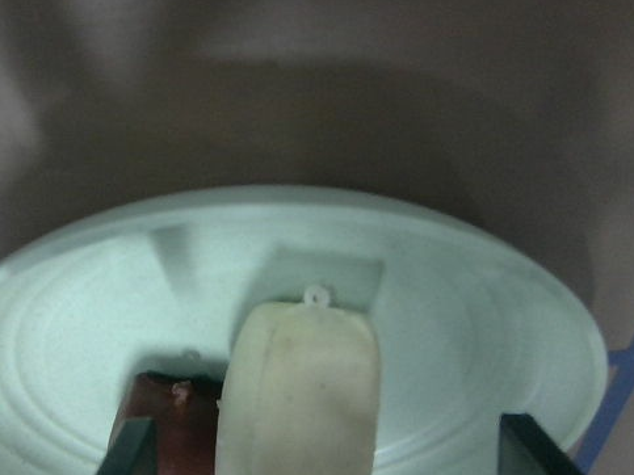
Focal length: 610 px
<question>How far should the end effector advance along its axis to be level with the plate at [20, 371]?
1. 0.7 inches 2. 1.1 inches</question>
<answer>2</answer>
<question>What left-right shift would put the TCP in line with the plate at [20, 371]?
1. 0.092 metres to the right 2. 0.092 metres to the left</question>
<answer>2</answer>
